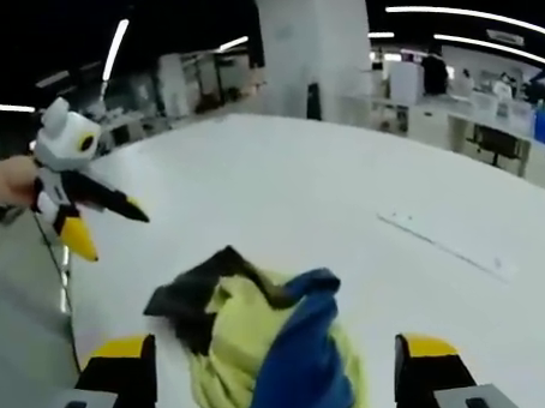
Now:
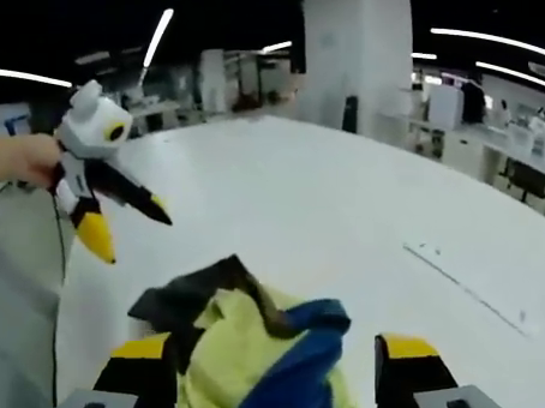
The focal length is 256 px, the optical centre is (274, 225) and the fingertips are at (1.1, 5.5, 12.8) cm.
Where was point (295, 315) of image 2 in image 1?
[292, 286]
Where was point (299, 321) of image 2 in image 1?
[296, 290]
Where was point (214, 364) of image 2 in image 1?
[234, 336]
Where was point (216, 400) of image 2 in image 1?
[243, 366]
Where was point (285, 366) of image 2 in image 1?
[293, 326]
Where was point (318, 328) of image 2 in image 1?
[313, 292]
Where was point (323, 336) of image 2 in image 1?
[318, 298]
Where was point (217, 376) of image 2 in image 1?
[241, 345]
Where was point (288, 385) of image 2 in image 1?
[299, 340]
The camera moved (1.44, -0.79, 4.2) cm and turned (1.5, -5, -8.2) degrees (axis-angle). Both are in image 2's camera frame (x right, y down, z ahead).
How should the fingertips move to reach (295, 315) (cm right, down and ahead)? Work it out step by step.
Same point in image 1: (292, 286)
Lens distortion: too large to triangulate
Depth by eye: about 26.4 cm
Right of the camera: about 2.4 cm
Down from the camera: about 9.7 cm
From the fingertips = (right, down, depth) - fingertips = (2.4, 9.7, 26.4) - (1.1, 5.5, 12.8) = (1.3, 4.2, 13.6) cm
Would closing now pinch that exact spot? no
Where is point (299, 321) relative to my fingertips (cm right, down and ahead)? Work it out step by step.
Same point in image 1: (296, 290)
Lens distortion: too large to triangulate
Depth by eye: about 25.0 cm
Right of the camera: about 2.7 cm
Down from the camera: about 9.9 cm
From the fingertips = (right, down, depth) - fingertips = (2.7, 9.9, 25.0) - (1.1, 5.5, 12.8) = (1.6, 4.4, 12.2) cm
Would closing now pinch that exact spot? no
